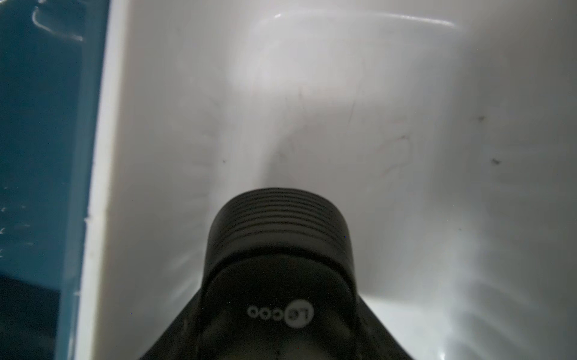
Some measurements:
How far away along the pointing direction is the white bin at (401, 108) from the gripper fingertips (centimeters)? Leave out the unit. 4.4
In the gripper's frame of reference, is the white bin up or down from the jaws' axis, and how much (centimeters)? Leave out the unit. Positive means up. 7.3
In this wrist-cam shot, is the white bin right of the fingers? Yes
